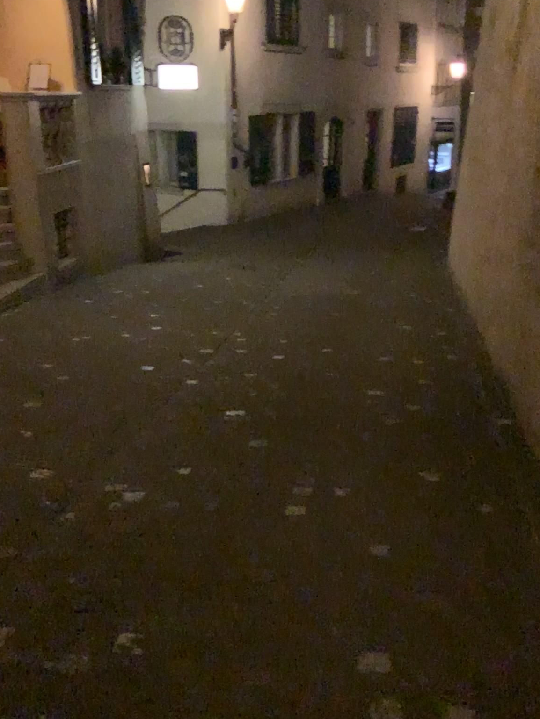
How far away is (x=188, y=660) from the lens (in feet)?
7.05

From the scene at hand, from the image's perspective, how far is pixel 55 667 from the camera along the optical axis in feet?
6.95

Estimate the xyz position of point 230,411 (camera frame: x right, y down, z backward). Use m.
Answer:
(-0.24, 0.32, -4.49)

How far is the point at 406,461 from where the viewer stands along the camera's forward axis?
3687mm

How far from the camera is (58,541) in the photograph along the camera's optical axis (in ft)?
9.51

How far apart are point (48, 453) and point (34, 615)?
147cm

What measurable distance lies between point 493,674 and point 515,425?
86.1 inches

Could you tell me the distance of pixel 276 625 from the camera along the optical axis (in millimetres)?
2317

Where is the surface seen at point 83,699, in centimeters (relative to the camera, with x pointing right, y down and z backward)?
(-49, 90, -199)

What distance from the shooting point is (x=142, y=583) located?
258 cm

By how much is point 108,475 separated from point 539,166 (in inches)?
106

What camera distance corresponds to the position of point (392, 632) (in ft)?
7.47

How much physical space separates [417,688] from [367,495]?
130cm

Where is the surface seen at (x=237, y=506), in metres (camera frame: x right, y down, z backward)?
(-0.14, 0.63, -3.18)

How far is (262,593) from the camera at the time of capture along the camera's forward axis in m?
2.50

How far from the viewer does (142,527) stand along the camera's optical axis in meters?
3.00

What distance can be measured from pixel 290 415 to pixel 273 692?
2.48 m

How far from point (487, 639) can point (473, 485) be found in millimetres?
1203
